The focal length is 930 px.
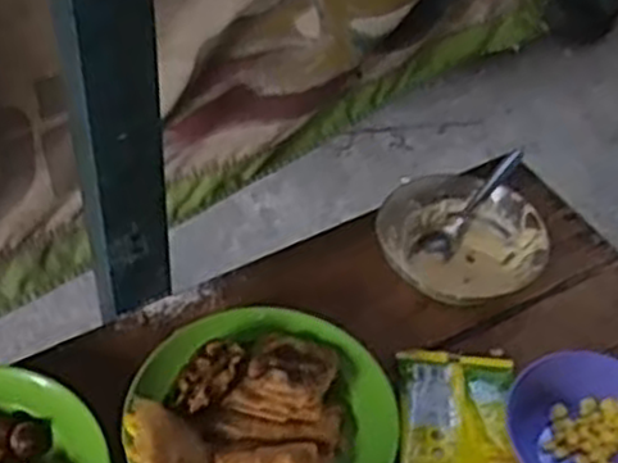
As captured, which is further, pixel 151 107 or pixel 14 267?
pixel 14 267

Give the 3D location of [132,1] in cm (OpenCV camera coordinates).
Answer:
(-12.2, -15.9, 64.0)

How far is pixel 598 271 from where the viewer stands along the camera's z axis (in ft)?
3.30

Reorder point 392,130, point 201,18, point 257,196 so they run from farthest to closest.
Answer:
point 392,130
point 257,196
point 201,18

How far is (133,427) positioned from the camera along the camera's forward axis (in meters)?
0.76

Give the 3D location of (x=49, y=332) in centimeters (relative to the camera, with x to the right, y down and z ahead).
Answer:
(-56.3, 21.9, 203.8)

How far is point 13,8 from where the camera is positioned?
3.158ft

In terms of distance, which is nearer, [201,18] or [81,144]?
[81,144]

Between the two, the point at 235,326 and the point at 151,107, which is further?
the point at 235,326

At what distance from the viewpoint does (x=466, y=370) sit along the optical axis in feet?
2.88

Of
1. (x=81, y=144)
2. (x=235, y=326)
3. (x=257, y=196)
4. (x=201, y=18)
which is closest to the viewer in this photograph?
(x=81, y=144)

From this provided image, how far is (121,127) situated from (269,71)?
1.803ft

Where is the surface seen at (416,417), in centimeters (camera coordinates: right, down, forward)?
(9.4, 16.3, 82.6)

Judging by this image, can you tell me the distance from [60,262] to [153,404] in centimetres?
49.1

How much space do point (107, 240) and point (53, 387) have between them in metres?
0.13

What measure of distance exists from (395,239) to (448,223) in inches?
2.72

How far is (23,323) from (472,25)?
3.813 feet

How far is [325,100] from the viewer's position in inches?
52.19

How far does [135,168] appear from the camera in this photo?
76.2cm

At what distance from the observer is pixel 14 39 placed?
0.99 meters

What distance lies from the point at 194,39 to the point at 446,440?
60.1 centimetres

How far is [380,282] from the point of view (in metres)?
0.95

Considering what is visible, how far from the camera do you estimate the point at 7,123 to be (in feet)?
3.46
